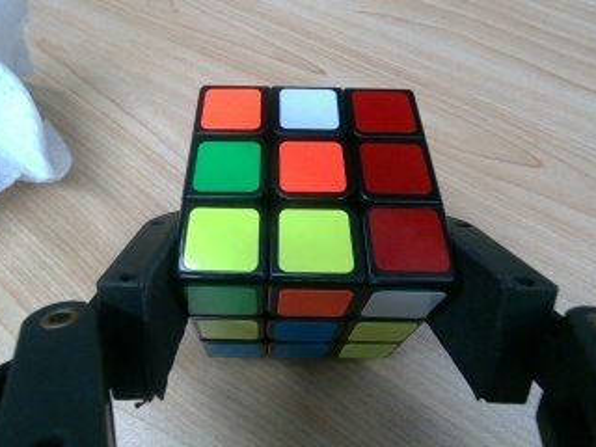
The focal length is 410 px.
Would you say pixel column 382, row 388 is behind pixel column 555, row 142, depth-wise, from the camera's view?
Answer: no
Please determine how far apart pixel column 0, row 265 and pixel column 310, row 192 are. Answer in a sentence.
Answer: They're about 13.7 centimeters apart.
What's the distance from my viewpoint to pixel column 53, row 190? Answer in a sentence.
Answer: The camera is 16.1 centimeters from pixel column 53, row 190.
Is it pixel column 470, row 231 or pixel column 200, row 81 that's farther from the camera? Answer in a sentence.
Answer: Pixel column 200, row 81 is more distant.
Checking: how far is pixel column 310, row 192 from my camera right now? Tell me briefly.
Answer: Approximately 7.6 centimeters.
